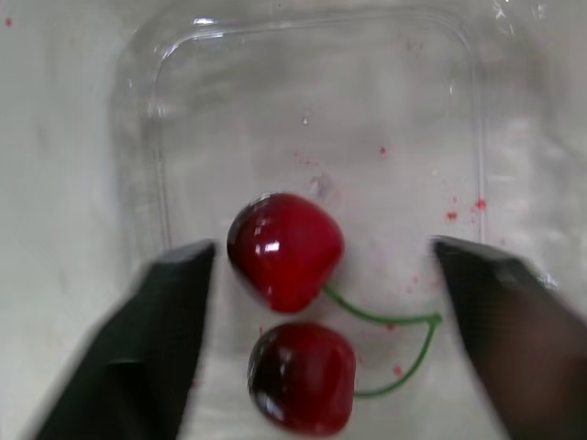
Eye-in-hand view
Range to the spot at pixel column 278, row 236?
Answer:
Approx. 90 millimeters
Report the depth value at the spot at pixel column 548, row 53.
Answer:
Approx. 101 millimeters
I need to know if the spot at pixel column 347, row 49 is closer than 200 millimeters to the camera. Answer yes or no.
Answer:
Yes
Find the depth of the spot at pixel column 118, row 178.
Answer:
Approx. 108 millimeters
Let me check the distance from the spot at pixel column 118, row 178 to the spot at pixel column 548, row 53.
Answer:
Approx. 129 millimeters
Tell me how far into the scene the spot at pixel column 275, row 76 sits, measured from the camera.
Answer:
Approx. 105 millimeters
